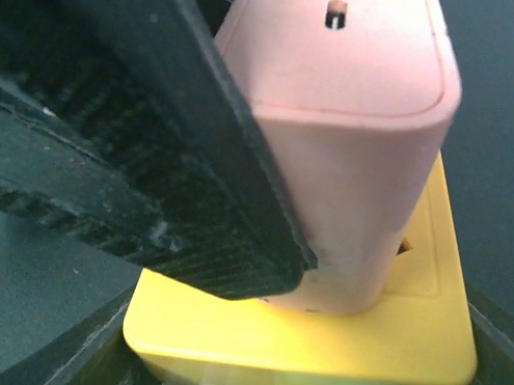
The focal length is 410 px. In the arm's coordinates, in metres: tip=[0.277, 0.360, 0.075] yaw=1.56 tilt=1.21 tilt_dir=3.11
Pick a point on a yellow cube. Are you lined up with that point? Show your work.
Yellow cube: at (404, 353)
Spot straight below the gripper: (297, 299)
Gap right in the picture ≈ 0.015 m
Gap up in the picture ≈ -0.020 m
Picture right, in the arm's axes = (cos(yaw), sin(yaw)) = (cos(1.56), sin(1.56)) = (0.011, 1.000)
Picture up, in the arm's axes = (-sin(yaw), cos(yaw)) = (-1.000, 0.011)
Move = gap right · picture right + gap up · picture up = 0.015 · (0.011, 1.000) + (-0.020) · (-1.000, 0.011) = (0.020, 0.015) m
New position = tip + move = (0.277, 0.360) + (0.020, 0.015) = (0.297, 0.375) m
Distance to move = √(0.020² + 0.015²) = 0.025 m
Lined up (within 0.02 m)? 0.025 ≥ 0.02, so no
